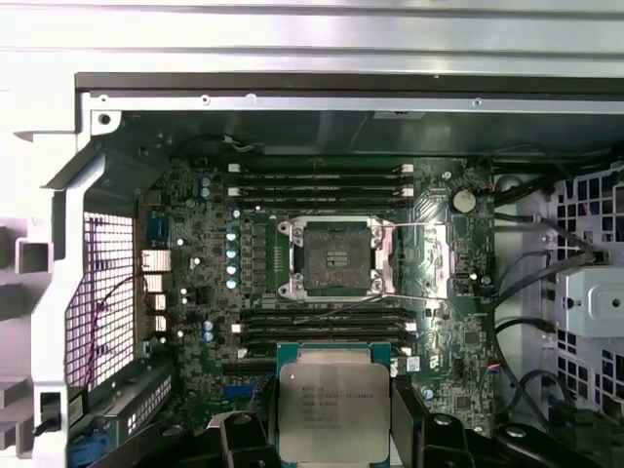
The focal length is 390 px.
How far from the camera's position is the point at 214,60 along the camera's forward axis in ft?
0.623

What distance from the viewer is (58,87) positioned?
18.7 cm

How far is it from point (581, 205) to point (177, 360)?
375mm

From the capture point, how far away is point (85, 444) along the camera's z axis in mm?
215

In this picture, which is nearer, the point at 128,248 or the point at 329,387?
the point at 329,387

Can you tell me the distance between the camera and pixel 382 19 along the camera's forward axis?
7.58 inches

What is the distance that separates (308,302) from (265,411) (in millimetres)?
218

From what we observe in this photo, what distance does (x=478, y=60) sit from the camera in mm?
196

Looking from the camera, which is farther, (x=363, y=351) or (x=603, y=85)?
(x=603, y=85)

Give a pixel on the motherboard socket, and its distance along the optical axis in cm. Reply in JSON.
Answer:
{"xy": [335, 258], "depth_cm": 34.3}

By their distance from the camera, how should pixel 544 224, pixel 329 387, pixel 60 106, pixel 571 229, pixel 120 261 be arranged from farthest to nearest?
pixel 544 224, pixel 571 229, pixel 120 261, pixel 60 106, pixel 329 387

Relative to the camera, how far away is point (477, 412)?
0.348m

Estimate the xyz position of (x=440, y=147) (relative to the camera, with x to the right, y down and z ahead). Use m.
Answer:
(0.107, -0.075, 0.317)

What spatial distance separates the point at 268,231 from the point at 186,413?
0.177 metres

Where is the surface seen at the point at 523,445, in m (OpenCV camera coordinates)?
(0.056, 0.054, 0.100)

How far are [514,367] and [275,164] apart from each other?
0.293 m

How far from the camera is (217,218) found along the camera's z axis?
342mm

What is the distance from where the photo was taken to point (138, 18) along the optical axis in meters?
0.187

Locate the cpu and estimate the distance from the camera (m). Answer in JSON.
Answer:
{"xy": [333, 401], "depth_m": 0.150}
